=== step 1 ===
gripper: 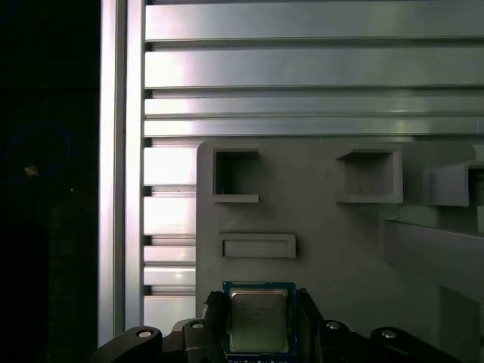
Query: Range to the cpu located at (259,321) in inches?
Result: 5.7
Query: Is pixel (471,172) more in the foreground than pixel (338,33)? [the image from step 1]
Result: Yep.
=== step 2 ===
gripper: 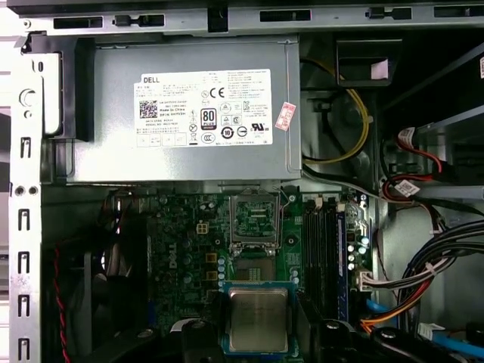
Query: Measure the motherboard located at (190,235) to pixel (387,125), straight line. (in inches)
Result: 9.1
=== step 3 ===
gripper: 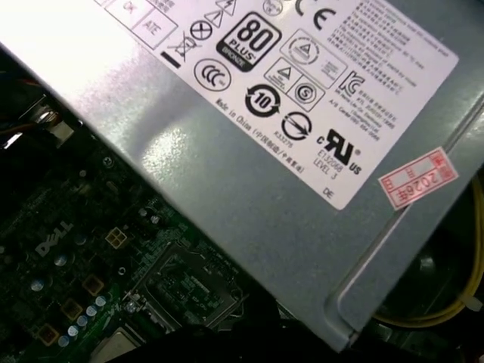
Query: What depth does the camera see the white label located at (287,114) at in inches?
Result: 2.3
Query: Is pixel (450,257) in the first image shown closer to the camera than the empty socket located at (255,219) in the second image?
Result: Yep.
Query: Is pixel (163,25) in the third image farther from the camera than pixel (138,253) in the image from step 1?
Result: Nope.
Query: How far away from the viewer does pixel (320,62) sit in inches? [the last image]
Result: 2.4
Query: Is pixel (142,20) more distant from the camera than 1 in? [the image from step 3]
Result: Yep.
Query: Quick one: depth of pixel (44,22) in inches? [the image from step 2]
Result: 6.3
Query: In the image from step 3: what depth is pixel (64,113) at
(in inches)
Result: 6.7
